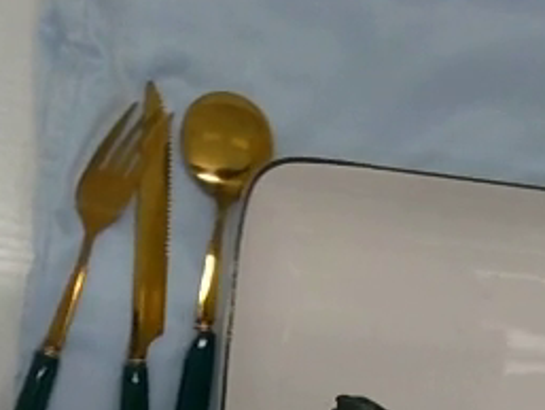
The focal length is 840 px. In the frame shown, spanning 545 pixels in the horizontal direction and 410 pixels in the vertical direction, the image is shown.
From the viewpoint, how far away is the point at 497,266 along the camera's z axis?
15.02 inches

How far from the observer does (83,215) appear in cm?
32.7

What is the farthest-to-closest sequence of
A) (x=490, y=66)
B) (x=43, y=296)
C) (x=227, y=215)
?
(x=490, y=66), (x=227, y=215), (x=43, y=296)

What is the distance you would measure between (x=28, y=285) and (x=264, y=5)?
6.05 inches

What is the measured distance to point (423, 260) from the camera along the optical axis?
36.8cm

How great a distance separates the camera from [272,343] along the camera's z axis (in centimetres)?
34.1

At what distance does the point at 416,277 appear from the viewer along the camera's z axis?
36.7 centimetres

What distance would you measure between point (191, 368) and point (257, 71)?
0.128 meters

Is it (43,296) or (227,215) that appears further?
(227,215)

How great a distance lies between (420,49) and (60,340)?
203 mm

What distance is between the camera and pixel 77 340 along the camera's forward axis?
324mm

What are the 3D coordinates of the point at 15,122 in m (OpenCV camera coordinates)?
(-0.103, -0.034, 0.331)

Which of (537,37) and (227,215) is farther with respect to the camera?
(537,37)

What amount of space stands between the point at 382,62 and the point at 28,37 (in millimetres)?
153

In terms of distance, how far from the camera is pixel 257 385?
338 millimetres

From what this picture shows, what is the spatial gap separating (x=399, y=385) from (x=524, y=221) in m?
0.089

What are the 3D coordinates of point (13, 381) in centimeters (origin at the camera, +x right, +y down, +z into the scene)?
(-10.3, 7.0, 31.7)

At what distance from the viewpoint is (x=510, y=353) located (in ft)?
1.256

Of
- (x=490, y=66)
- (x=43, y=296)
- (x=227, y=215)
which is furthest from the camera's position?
(x=490, y=66)

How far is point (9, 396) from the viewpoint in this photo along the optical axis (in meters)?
0.316

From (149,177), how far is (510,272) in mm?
164

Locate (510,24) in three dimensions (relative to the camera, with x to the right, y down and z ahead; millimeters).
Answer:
(104, -79, 408)

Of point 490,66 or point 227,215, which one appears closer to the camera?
point 227,215
